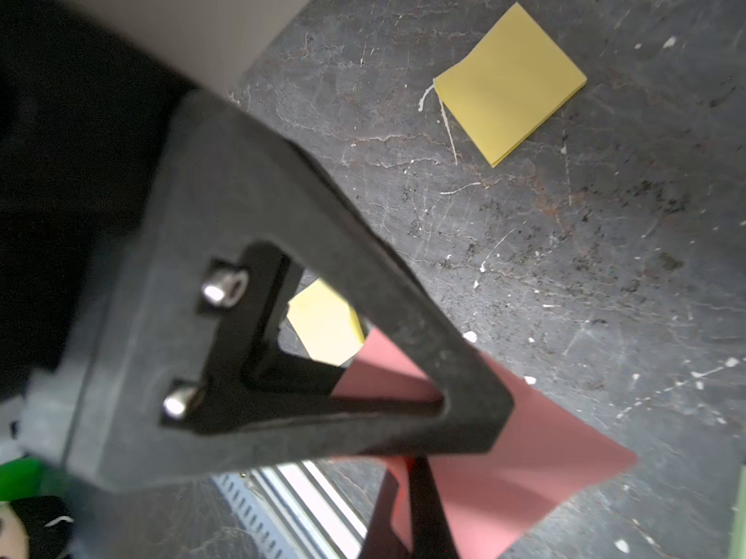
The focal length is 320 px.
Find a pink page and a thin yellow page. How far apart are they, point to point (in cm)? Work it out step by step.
Pink page: pixel (502, 489), depth ≈ 8.2 cm
Thin yellow page: pixel (517, 76), depth ≈ 23.1 cm
Gap in the image plane ≈ 19.8 cm
Depth gap = 23.1 - 8.2 = 14.9 cm
Total distance = sqrt(gap in the image plane^2 + depth gap^2) = sqrt(19.8^2 + 14.9^2) = 24.8 cm
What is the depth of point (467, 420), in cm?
7.1
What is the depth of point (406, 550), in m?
0.064
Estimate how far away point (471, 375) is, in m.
0.068
